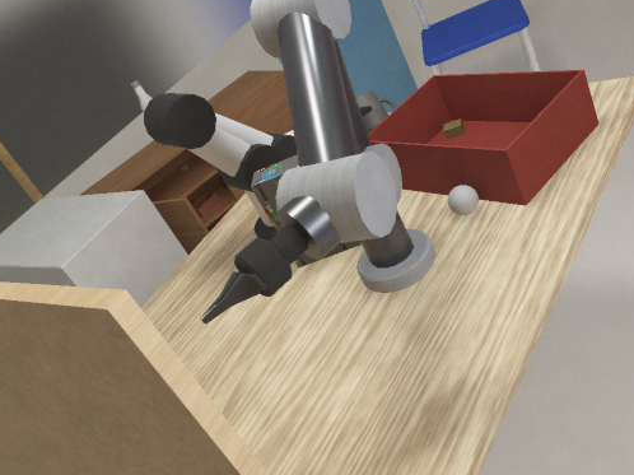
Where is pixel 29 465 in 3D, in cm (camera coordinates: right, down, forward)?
(-41.8, 33.2, 104.9)

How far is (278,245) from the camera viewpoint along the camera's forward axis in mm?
892

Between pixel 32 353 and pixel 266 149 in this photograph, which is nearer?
pixel 32 353

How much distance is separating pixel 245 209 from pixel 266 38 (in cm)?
72.9

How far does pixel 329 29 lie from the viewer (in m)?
1.085

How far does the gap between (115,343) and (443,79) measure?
123.6cm

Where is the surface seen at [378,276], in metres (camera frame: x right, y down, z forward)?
(0.108, 0.069, 1.258)

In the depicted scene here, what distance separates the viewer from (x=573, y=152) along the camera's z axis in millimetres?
1358

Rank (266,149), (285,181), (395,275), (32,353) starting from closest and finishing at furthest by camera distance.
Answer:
(32,353)
(285,181)
(395,275)
(266,149)

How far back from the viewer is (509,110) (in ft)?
5.026

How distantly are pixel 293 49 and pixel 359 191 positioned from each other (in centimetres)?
29.2

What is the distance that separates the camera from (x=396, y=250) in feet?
4.103

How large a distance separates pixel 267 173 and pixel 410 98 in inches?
16.15

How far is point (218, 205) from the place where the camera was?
2770 millimetres

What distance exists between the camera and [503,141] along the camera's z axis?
150.0 centimetres

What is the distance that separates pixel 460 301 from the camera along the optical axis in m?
1.165

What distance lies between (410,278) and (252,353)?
318 millimetres

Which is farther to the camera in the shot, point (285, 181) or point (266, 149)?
point (266, 149)

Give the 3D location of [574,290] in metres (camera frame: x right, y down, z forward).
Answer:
(0.792, 0.164, 2.200)

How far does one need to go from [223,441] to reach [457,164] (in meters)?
0.895

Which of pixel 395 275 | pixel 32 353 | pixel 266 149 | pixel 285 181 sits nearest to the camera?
pixel 32 353

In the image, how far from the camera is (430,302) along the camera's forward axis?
3.924 feet
